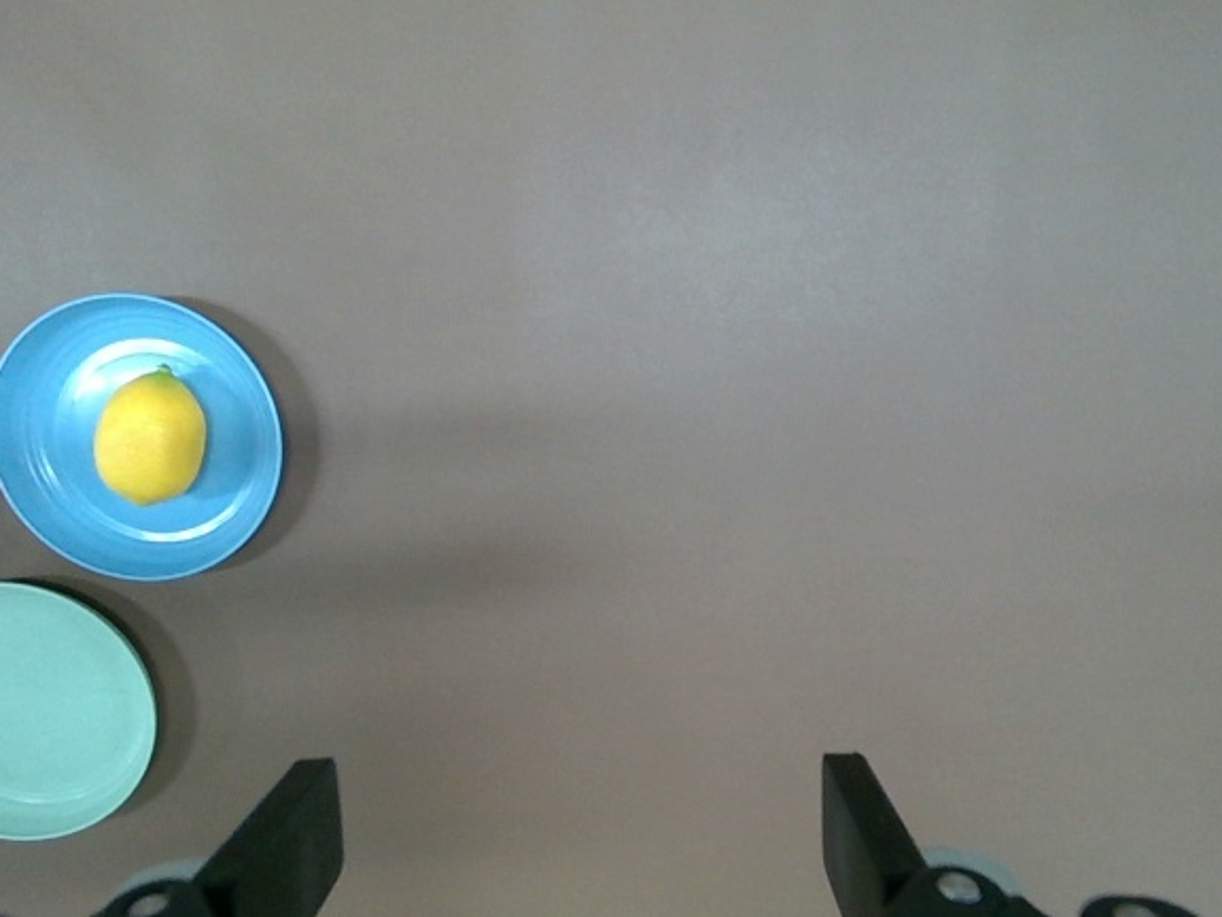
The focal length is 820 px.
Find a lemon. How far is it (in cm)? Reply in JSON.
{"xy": [153, 427], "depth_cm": 52.6}
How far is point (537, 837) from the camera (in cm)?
64.7
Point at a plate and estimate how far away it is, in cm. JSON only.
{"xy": [83, 349], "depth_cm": 56.7}
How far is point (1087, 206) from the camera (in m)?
0.573
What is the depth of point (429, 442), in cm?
59.2
